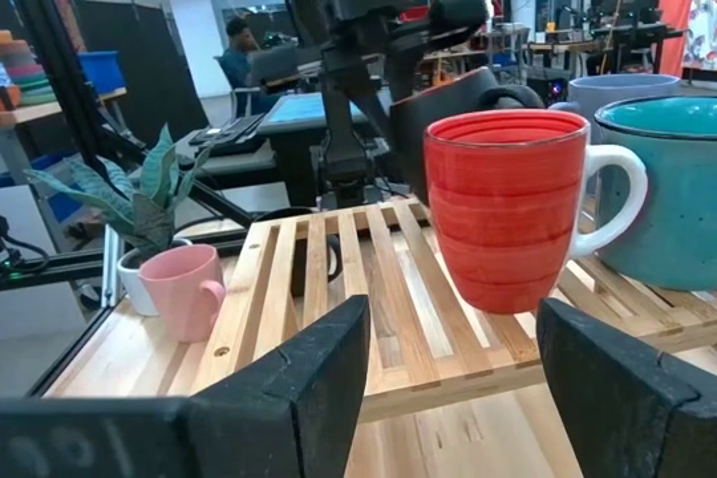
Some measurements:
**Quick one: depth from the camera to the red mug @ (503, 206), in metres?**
0.215 metres.

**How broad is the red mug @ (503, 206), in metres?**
0.121 metres.

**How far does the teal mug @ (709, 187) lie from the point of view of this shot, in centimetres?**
22.8 centimetres.

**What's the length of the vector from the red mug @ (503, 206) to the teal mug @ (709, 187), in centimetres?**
11.5 centimetres.

